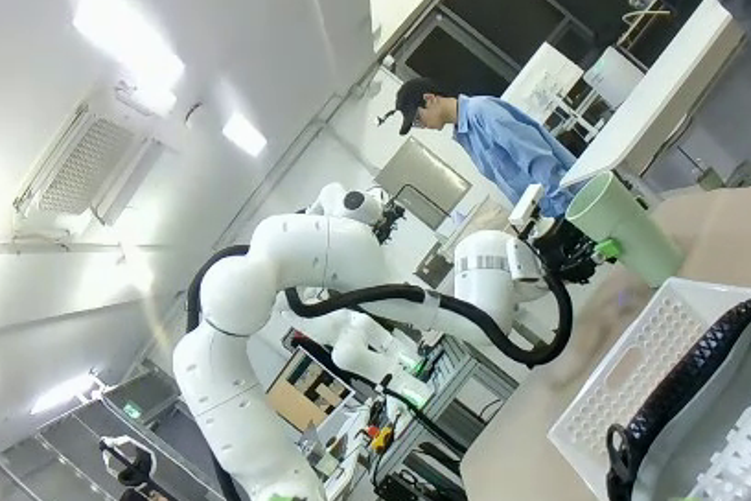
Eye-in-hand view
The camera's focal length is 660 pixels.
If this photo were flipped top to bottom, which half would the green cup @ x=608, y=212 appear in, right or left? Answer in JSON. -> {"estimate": "right"}
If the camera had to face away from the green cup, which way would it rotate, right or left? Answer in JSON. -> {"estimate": "left"}
